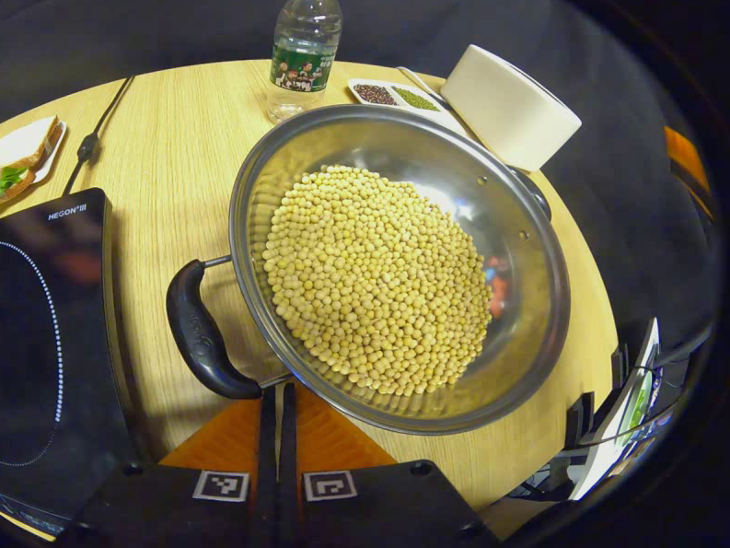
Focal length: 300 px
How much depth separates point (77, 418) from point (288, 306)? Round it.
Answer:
approximately 10 cm
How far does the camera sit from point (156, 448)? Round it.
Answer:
approximately 12 cm
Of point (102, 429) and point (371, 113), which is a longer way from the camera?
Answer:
point (371, 113)
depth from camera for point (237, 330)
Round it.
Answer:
approximately 17 cm
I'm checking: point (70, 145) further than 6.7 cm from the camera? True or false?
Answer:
true
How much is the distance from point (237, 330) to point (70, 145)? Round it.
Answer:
approximately 30 cm
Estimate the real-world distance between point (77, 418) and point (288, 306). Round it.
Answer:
approximately 15 cm
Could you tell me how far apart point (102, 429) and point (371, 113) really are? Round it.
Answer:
approximately 30 cm
